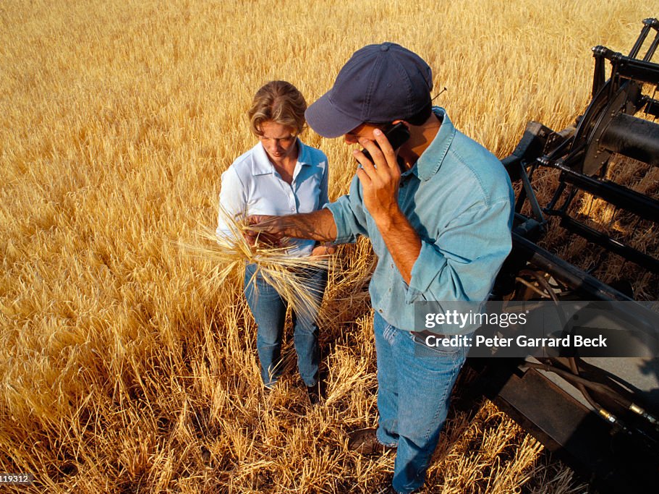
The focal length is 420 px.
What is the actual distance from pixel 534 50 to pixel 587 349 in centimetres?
592

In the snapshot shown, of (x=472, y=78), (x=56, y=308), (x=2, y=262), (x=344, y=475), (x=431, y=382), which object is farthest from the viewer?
(x=472, y=78)

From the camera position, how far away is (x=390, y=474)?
2.08 meters

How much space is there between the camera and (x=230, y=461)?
2.07 metres

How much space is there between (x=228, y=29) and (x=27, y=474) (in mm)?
9185

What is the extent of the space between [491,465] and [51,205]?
3635 millimetres

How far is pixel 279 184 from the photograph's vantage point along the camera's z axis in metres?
2.02

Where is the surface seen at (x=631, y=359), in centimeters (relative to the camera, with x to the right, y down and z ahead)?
(162, 60, 217)

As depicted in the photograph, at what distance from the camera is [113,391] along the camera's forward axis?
7.47ft

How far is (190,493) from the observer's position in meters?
1.87

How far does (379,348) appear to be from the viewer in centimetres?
191

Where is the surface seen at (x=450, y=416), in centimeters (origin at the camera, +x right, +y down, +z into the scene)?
(67, 94, 227)

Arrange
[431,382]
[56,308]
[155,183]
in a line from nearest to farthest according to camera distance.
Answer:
[431,382], [56,308], [155,183]

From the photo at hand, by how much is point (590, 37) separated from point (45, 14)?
542 inches

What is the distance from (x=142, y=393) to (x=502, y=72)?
5.63 metres

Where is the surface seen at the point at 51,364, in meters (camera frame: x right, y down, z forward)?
(-1.40, 0.59, 2.13)

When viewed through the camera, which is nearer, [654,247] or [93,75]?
[654,247]

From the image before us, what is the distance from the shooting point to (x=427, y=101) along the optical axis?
120cm

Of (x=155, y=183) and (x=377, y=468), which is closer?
(x=377, y=468)

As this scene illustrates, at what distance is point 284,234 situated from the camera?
175 cm

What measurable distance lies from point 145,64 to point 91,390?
6836 mm

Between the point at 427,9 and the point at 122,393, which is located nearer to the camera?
the point at 122,393

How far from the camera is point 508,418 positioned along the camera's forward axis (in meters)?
2.21
